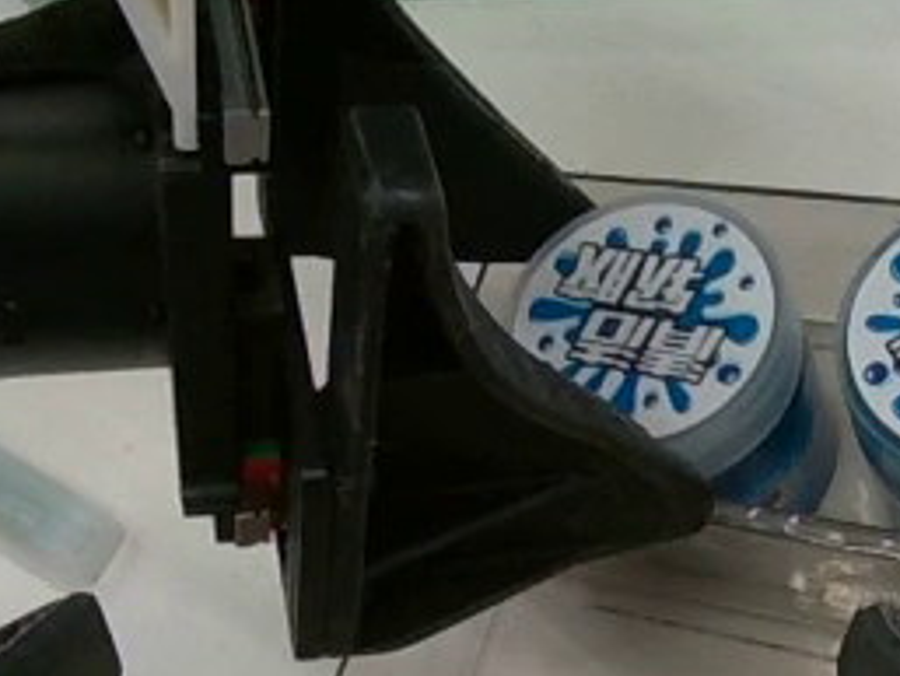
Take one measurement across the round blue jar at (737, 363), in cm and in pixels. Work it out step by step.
True size ≈ 8.1 cm
Endpoints: (564, 230), (839, 441)
Size in pixels = sqrt((839 - 564)^2 + (441 - 230)^2) = 347 px
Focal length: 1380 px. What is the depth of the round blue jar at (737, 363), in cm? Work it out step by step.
Depth = focal length * true size / size in pixels = 1380 * 8.1 / 347 = 32.2 cm
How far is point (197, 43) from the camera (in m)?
0.186
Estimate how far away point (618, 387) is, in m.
0.290
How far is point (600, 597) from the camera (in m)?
0.351
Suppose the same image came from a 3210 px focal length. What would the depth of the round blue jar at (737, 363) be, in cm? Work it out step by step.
Depth = focal length * true size / size in pixels = 3210 * 8.1 / 347 = 74.9 cm
